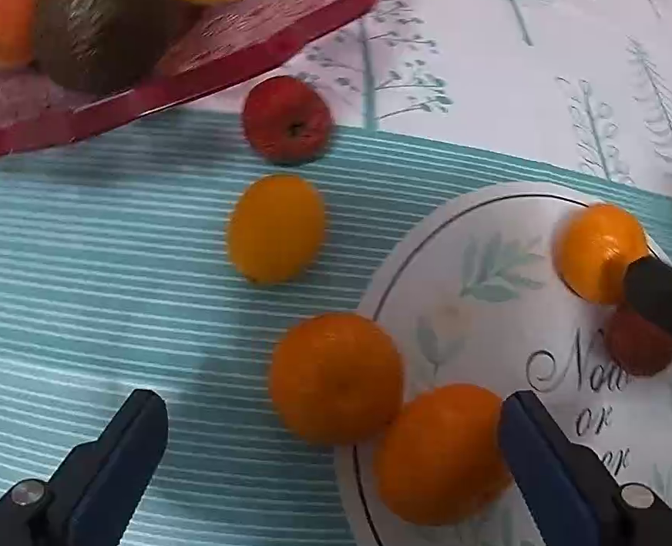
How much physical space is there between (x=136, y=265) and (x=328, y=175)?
0.267 feet

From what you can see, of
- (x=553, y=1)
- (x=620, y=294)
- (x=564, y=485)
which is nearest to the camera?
(x=564, y=485)

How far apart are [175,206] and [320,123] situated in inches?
2.45

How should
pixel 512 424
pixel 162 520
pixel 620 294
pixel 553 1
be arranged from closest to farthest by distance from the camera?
pixel 512 424, pixel 162 520, pixel 620 294, pixel 553 1

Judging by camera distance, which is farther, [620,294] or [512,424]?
[620,294]

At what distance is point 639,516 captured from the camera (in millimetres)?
62

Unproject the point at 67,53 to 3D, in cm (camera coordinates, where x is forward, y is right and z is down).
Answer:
(12.8, -9.0, -7.4)

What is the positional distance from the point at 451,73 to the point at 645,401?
183 millimetres

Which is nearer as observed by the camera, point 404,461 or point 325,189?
point 404,461

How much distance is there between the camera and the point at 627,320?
6.42 inches

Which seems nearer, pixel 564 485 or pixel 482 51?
pixel 564 485

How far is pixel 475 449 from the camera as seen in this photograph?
121 millimetres

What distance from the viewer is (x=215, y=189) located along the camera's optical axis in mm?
175

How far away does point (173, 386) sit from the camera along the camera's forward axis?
0.148 meters

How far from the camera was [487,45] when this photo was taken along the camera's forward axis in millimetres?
233

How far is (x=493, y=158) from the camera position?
0.204 meters

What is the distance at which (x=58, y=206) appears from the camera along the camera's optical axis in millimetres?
161

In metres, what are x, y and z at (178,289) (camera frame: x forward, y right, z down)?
(0.160, -0.055, 0.006)

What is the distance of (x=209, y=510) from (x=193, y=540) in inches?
0.48

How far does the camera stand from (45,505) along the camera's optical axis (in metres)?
0.064

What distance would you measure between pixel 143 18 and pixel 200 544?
0.582ft

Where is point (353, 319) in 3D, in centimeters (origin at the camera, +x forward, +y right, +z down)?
(13.8, 0.5, 1.4)

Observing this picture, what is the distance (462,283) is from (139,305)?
12.0 centimetres
